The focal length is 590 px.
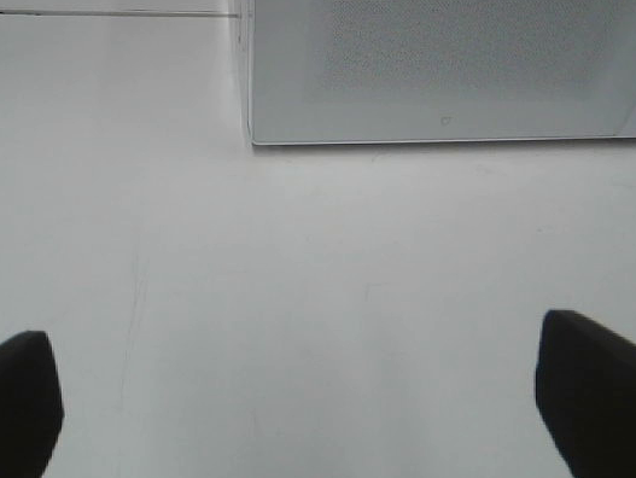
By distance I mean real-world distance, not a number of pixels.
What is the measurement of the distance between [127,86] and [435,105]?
304mm

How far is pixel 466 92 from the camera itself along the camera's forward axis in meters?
0.521

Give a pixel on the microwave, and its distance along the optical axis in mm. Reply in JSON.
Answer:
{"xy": [461, 51], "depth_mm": 487}

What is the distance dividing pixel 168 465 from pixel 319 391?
10.4 centimetres

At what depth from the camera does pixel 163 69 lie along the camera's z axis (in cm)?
61.3

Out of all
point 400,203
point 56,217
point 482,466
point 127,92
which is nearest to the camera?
point 482,466

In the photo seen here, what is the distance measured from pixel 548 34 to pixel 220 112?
0.983 feet

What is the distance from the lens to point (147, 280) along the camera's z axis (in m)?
0.445

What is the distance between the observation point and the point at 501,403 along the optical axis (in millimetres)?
408

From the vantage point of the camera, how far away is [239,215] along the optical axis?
0.494 m

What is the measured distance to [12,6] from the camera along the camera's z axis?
66.2 cm

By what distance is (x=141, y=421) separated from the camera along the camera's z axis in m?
0.378

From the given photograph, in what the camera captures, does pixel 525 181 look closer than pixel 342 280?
No

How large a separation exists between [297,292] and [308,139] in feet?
0.505

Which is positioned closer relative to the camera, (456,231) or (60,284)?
(60,284)

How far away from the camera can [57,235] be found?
1.523ft

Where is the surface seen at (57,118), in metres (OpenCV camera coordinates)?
(-0.244, -0.112, 0.551)

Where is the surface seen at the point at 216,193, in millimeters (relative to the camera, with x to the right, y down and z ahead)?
(-87, -39, 507)
